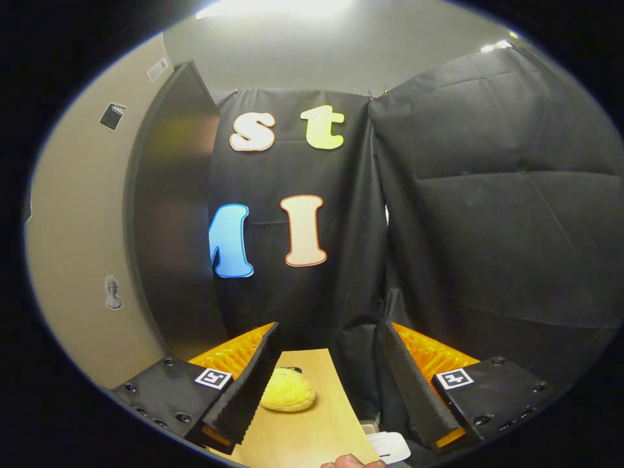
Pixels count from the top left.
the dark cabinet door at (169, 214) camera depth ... 315mm
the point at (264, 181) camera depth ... 780mm
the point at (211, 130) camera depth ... 463mm
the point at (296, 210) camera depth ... 801mm
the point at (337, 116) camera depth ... 794mm
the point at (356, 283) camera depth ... 774mm
